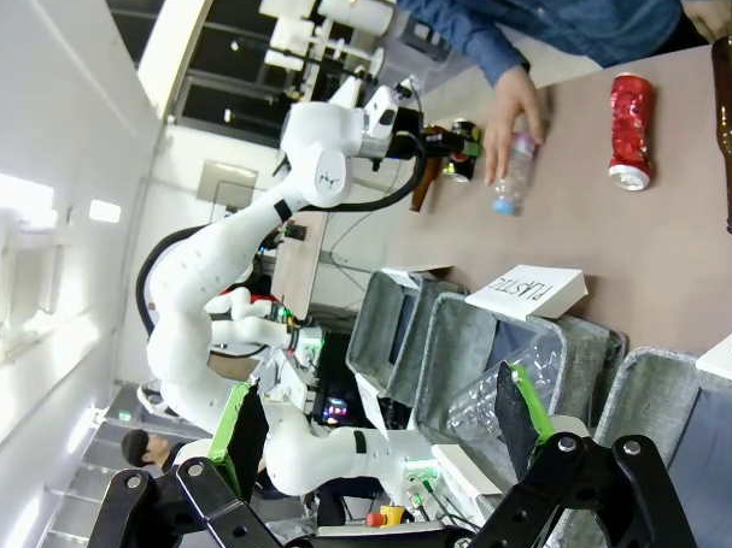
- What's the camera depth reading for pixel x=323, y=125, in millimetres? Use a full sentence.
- Relative to the camera, pixel x=323, y=125 sits at a depth of 616 mm.
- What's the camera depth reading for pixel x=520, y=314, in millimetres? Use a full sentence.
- Relative to the camera, pixel x=520, y=314 sits at a depth of 453 mm.
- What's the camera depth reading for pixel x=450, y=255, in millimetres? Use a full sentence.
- Relative to the camera, pixel x=450, y=255 sits at a depth of 833 mm.
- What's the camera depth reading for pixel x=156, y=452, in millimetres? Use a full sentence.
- Relative to the camera, pixel x=156, y=452 sits at a depth of 1788 mm.
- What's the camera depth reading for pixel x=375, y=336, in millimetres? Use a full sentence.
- Relative to the camera, pixel x=375, y=336 sits at a depth of 997 mm.
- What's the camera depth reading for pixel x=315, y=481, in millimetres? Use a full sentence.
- Relative to the camera, pixel x=315, y=481 sits at a depth of 925 mm.
